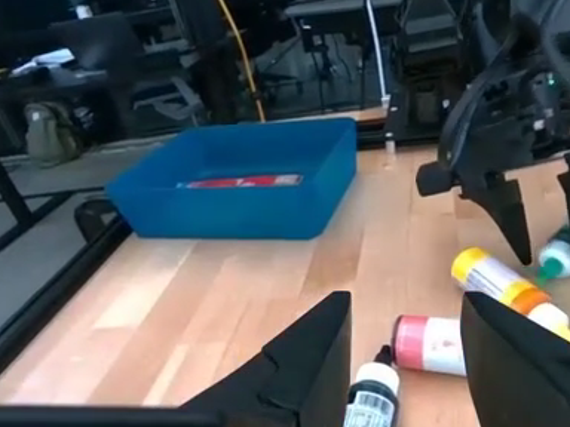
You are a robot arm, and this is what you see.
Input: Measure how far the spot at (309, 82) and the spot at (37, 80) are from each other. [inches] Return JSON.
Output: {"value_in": 74}
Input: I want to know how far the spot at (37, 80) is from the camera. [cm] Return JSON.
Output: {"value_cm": 229}
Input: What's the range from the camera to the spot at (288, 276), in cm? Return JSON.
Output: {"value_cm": 46}
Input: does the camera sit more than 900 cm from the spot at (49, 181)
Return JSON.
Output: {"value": false}
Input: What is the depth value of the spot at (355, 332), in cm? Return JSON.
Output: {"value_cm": 37}
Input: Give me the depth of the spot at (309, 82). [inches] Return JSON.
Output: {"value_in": 143}
